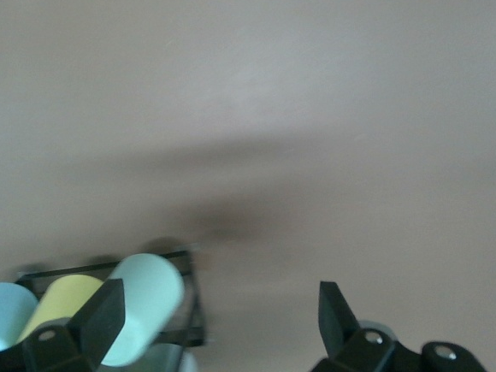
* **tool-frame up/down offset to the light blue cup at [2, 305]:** 10 centimetres down
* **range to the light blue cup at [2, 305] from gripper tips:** 30 centimetres
